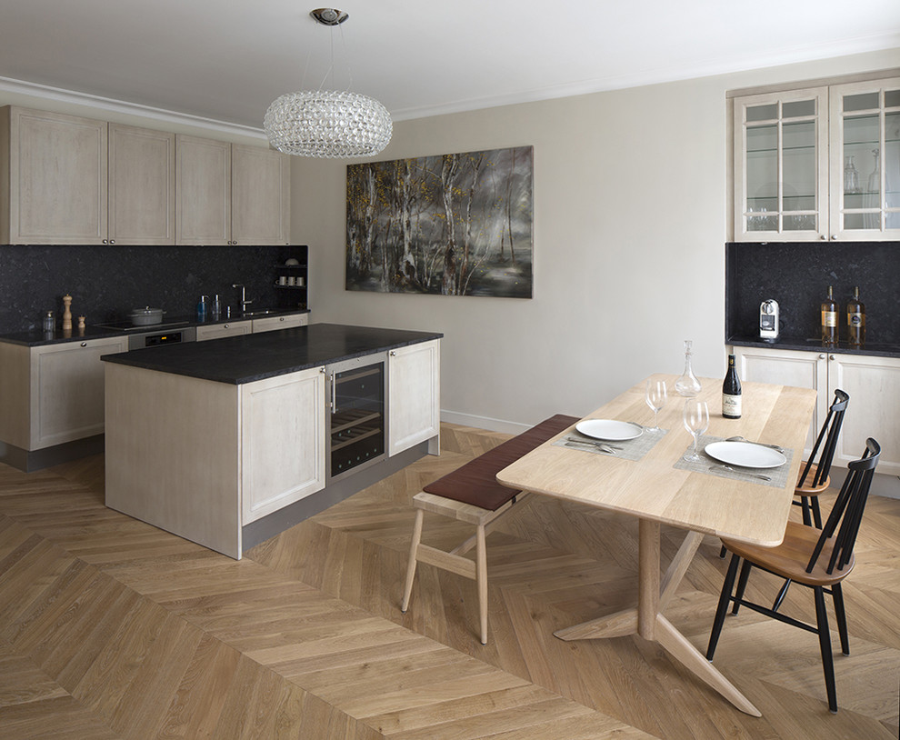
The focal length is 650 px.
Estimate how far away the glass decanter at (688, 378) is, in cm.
259.0
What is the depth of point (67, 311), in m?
4.750
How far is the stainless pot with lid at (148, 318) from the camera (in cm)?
510.9
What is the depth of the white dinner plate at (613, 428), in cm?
250.4
